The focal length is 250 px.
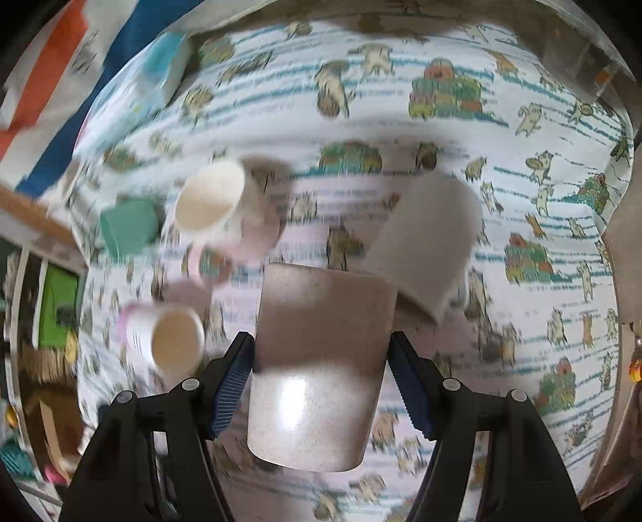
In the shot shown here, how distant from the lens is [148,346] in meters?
0.186

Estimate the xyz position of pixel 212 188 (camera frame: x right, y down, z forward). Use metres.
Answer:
(-0.108, -0.082, 0.218)

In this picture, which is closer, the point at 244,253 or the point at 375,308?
the point at 375,308

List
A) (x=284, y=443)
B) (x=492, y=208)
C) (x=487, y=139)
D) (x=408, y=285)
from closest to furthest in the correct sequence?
1. (x=284, y=443)
2. (x=408, y=285)
3. (x=487, y=139)
4. (x=492, y=208)

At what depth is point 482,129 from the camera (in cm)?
17.6

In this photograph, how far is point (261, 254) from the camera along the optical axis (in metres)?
0.263

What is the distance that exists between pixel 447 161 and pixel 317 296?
0.808 feet

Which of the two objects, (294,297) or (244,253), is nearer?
(294,297)

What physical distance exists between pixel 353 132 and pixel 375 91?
0.054m

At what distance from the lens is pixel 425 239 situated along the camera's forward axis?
0.161 m

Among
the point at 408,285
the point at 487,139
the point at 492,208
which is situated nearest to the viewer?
the point at 408,285

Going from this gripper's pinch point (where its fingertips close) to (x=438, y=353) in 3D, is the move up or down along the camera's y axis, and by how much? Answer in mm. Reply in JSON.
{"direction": "down", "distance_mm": 40}

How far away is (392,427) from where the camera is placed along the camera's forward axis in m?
0.191

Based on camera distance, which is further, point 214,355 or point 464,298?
point 214,355

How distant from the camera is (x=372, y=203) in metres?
0.262

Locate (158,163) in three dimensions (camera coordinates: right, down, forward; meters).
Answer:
(-0.209, -0.138, 0.243)

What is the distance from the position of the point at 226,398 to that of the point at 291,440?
0.132 ft

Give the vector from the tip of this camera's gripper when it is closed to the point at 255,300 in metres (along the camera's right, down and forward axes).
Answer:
(-0.072, -0.005, 0.131)

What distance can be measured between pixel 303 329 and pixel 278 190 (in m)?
0.237

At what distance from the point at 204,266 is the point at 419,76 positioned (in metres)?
0.249

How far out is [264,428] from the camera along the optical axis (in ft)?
0.298

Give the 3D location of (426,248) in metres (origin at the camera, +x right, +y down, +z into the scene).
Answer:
(0.072, -0.016, 0.159)

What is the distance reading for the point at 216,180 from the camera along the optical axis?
0.214 metres

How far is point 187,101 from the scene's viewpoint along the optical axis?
172mm

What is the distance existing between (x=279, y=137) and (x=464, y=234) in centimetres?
19.3

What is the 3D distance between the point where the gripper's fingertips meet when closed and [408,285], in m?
0.065

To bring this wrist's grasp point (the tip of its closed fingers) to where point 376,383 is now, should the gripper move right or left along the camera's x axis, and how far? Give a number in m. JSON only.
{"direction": "right", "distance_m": 0.023}
